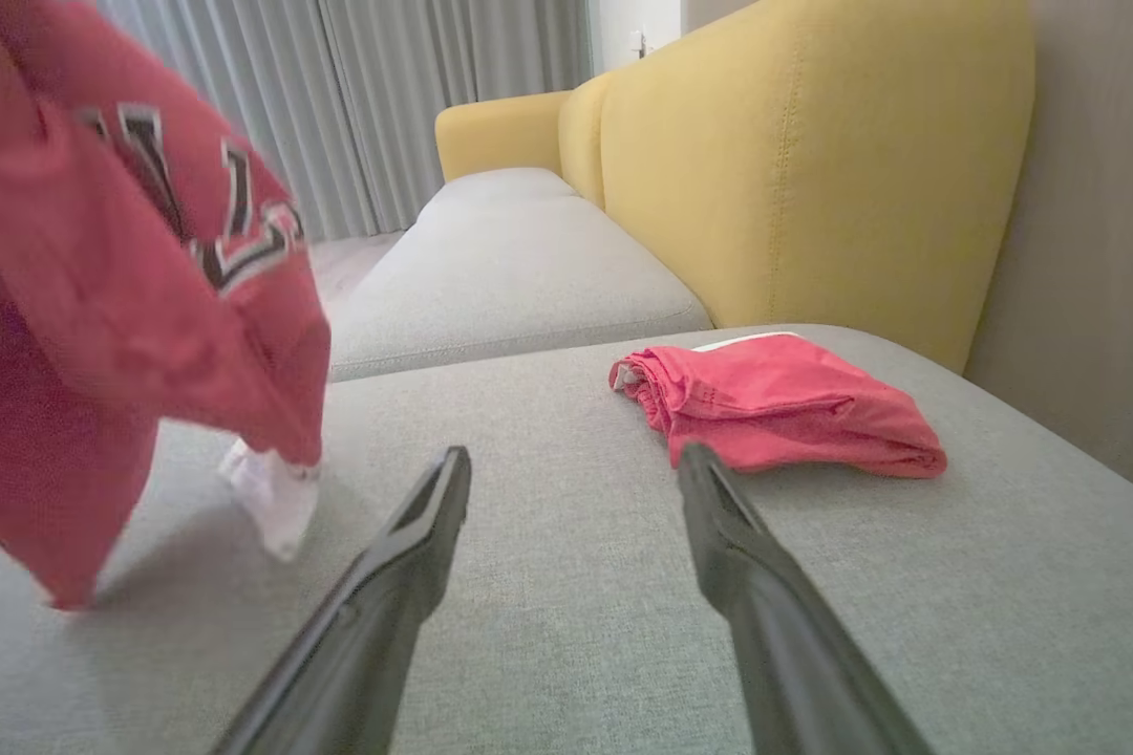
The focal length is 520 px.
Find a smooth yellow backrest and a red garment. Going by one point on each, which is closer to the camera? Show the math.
Smooth yellow backrest: pixel (811, 134), depth ≈ 51.7 cm
Red garment: pixel (760, 396), depth ≈ 27.5 cm
Depths: 27.5 < 51.7
Answer: red garment
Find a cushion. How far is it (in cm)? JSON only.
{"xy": [1030, 594], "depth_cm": 21.6}
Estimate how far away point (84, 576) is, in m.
0.235
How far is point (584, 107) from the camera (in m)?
1.651
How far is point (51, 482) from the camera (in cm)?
20.9
